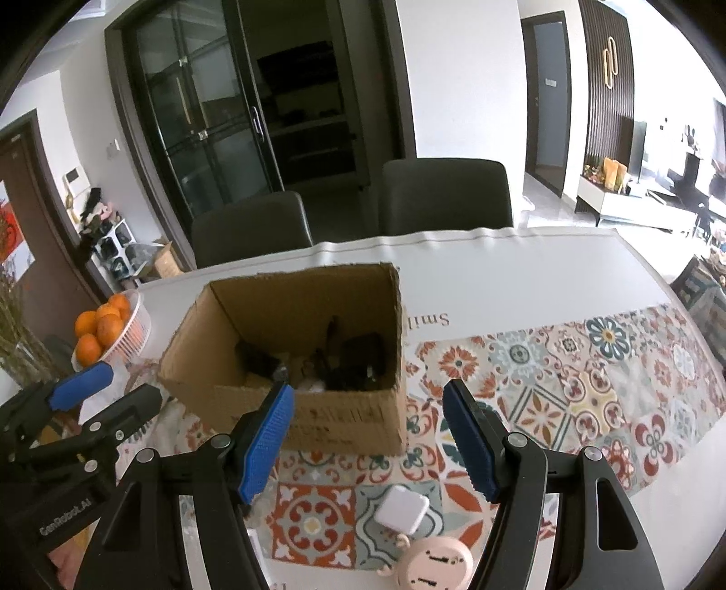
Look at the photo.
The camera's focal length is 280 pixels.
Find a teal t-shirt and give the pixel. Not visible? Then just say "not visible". not visible
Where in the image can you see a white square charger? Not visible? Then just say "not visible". x=404, y=508
